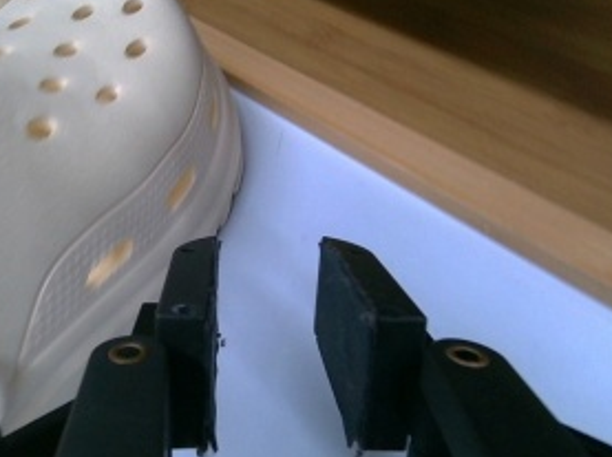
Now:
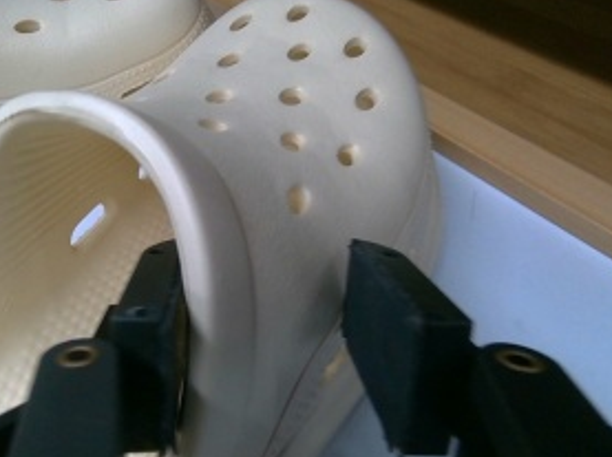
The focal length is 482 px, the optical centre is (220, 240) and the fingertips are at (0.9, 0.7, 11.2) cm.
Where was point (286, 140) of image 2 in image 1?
[46, 84]
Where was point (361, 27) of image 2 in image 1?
out of view
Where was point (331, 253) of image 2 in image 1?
[74, 169]
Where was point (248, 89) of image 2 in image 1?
[27, 45]
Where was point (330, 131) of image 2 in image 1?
[94, 76]
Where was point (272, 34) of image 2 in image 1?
out of view
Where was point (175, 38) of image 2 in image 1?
out of view
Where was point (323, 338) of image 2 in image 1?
[76, 242]
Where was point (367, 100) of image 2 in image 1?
[137, 49]
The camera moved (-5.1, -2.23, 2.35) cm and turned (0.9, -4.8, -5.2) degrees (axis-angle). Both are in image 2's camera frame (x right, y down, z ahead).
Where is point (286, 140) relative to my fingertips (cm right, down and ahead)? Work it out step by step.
In image 1: (46, 84)
Lens distortion: small
With the camera's turn undone = (46, 84) rotated by (-0.9, 4.8, 5.2) degrees = (105, 83)
Parallax in x = 105 - 286 = -181 px
Pixels from centre = 105 - 220 = -115 px
Depth = (focal length * move right - pixels from centre * move ahead) / parallax = (482 * (-5.1) - (-115) * 2.35) / (-181) = (-2458.2 - (-270.25)) / (-181) = -2187.95 / (-181) = 12.1 cm
Right of the camera = (x - centre x) * depth / focal length = (286 - 220) * 12.1 / 482 = 1.7 cm
Down from the camera = (y - centre y) * depth / focal length = (140 - 240) * 12.1 / 482 = -2.5 cm
Offset = (right, down, depth) - fingertips = (1.7, -2.5, 12.1) - (0.9, 0.7, 11.2) = (0.8, -3.2, 0.9) cm
Would the fingertips close on that exact spot? no
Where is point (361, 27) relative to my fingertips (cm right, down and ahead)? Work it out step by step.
In image 1: out of view, so can't triangulate
Depth by eye ~ 15.3 cm
Right of the camera = (x - centre x) * depth / focal length = (361 - 220) * 15.3 / 482 = 4.5 cm
Down from the camera = (y - centre y) * depth / focal length = (27 - 240) * 15.3 / 482 = -6.8 cm
Offset = (right, down, depth) - fingertips = (4.5, -6.8, 15.3) - (0.9, 0.7, 11.2) = (3.6, -7.5, 4.1) cm
Would the fingertips close on that exact spot? no
